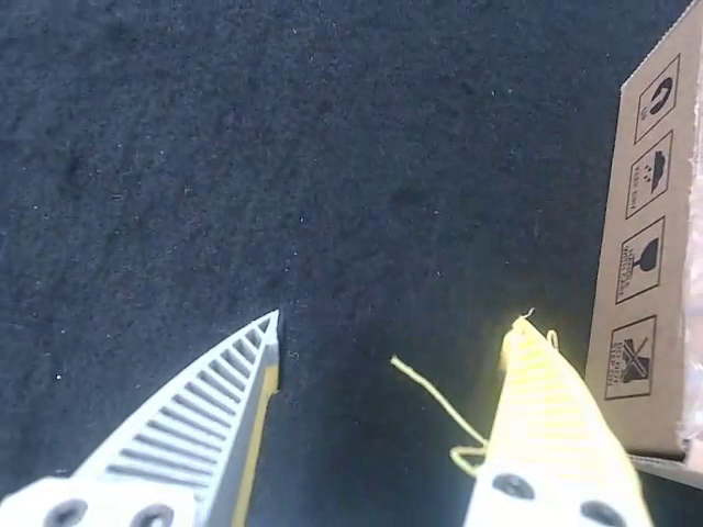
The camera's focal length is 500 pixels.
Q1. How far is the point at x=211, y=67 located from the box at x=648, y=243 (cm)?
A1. 17.4 cm

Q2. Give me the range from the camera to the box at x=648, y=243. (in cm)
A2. 15.9 cm

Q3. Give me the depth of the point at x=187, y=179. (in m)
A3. 0.190 m

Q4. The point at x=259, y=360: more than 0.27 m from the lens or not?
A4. no

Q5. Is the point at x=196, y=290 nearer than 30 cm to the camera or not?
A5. yes

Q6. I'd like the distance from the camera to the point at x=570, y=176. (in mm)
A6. 199 mm

